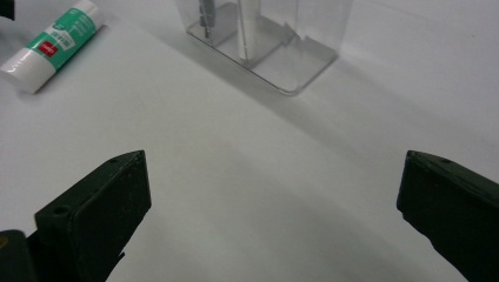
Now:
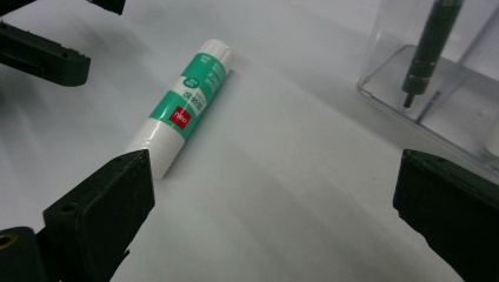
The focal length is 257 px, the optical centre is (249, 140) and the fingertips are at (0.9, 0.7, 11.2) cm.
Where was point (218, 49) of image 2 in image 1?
[86, 6]
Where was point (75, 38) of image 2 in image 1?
out of view
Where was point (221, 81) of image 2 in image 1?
[90, 30]
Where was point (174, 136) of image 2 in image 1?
[43, 62]
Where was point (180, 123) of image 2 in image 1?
[48, 53]
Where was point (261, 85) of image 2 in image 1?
[123, 33]
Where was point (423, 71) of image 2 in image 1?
[207, 9]
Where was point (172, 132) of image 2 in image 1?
[42, 59]
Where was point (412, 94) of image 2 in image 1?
[207, 28]
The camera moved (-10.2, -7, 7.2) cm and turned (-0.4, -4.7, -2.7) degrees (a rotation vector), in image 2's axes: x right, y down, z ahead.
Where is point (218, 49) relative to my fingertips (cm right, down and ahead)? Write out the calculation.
Match in image 1: (86, 6)
Lens distortion: small
Without the rotation = (86, 6) rotated by (0.4, 4.7, 2.7) degrees = (120, 3)
Shift in x = 120 - 218 = -98 px
Pixels from centre = 120 - 249 = -129 px
Depth = (focal length × move right - pixels from centre × move ahead) / shift = (257 × (-10.2) - (-129) × 7.2) / (-98) = (-2621.4 - (-928.8)) / (-98) = -1692.6 / (-98) = 17.3 cm
Right of the camera = (x - centre x) × depth / focal length = (218 - 249) × 17.3 / 257 = -2.1 cm
Down from the camera = (y - centre y) × depth / focal length = (49 - 140) × 17.3 / 257 = -6.1 cm
From the fingertips = (right, down, depth) - fingertips = (-2.1, -6.1, 17.3) - (0.9, 0.7, 11.2) = (-3.0, -6.8, 6.1) cm
Between the fingers? no
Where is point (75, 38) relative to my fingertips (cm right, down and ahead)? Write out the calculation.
Match in image 1: out of view, so can't triangulate
Depth ≈ 24.6 cm
Right of the camera ≈ -16.8 cm
Down from the camera ≈ -10.0 cm
From the fingertips = (right, down, depth) - fingertips = (-16.8, -10.0, 24.6) - (0.9, 0.7, 11.2) = (-17.7, -10.7, 13.4) cm
Between the fingers? no
